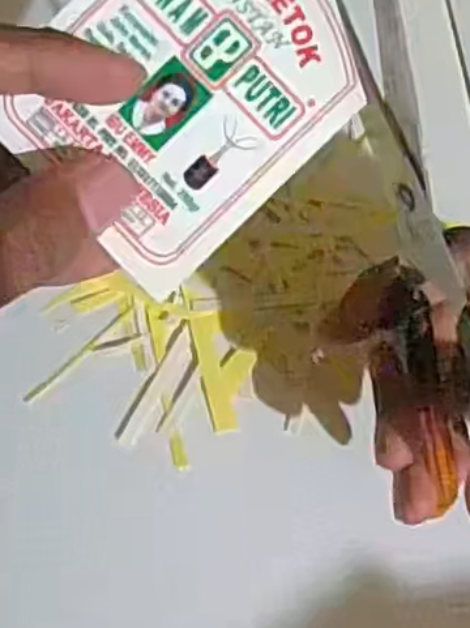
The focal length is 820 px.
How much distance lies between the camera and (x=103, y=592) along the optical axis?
25.4 centimetres

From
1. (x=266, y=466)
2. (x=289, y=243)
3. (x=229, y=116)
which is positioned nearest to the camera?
(x=229, y=116)

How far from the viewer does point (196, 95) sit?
18.5cm

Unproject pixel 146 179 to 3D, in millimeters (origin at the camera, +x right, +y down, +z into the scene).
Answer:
(-21, -31, 187)

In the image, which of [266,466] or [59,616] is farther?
[266,466]

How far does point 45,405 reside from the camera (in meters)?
0.28

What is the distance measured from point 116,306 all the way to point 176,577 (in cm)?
9.1

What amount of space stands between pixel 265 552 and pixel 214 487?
0.03m

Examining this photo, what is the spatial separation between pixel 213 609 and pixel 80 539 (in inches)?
1.78

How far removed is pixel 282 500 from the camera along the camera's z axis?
27.3 cm

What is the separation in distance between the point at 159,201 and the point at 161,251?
0.01 metres

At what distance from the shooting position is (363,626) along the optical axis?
26.2cm

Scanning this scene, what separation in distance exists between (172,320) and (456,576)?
12.2 centimetres

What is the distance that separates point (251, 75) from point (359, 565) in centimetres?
16.1

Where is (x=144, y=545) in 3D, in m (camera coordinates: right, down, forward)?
(-0.028, 0.070, 0.261)

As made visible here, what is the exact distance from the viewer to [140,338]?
287 mm

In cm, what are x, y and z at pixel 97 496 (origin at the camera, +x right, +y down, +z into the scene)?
(-4.3, 5.6, 26.4)

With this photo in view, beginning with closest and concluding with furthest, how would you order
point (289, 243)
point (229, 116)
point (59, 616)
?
point (229, 116), point (59, 616), point (289, 243)

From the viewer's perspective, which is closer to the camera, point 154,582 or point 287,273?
point 154,582

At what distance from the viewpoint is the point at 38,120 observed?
18.4 cm

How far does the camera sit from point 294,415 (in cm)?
28.1

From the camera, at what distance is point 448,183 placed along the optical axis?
0.58 meters
